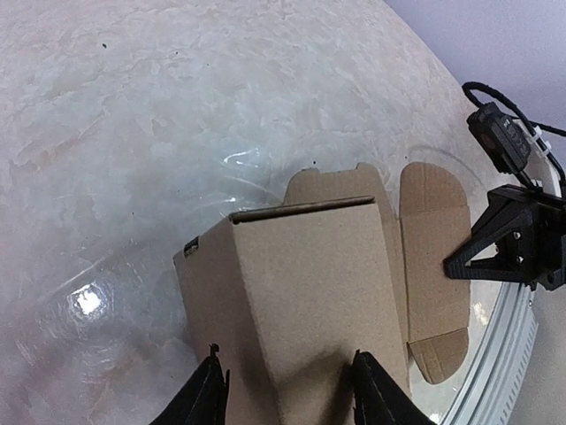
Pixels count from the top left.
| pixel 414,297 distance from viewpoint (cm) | 22 |
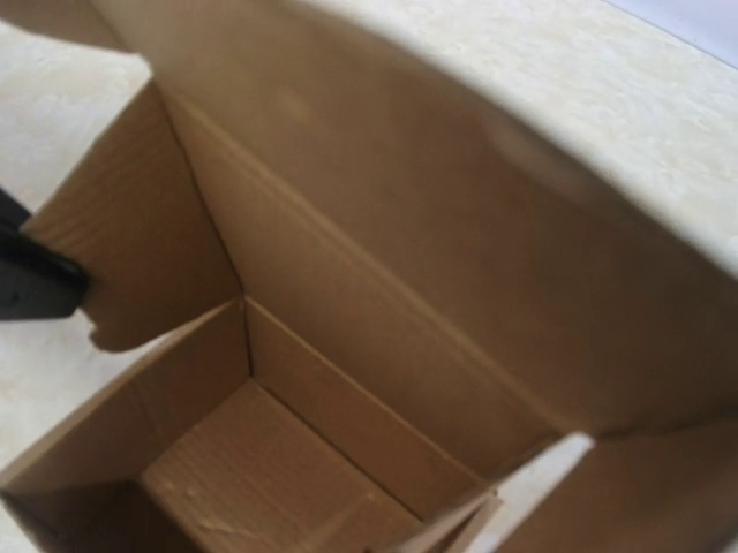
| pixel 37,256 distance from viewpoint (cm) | 12 |
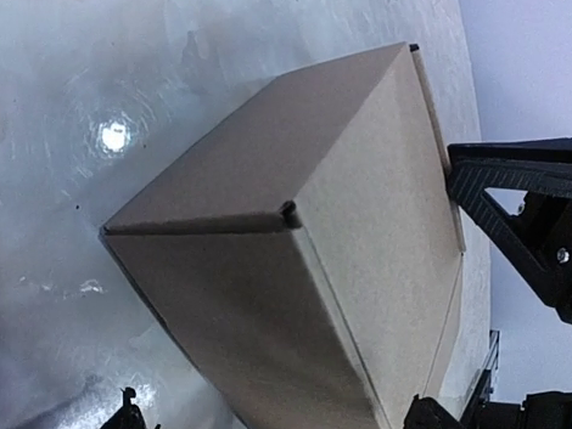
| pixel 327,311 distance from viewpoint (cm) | 9 |
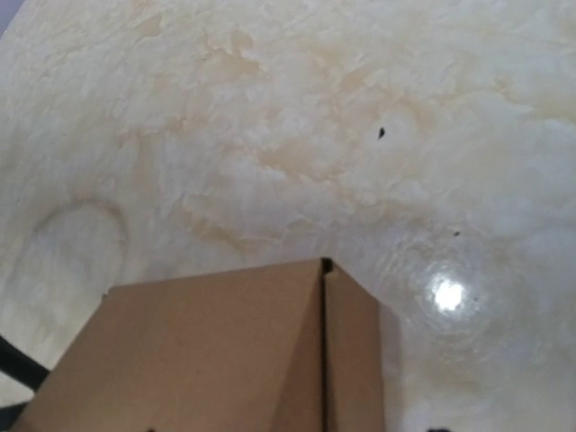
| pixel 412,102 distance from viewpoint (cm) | 23 |
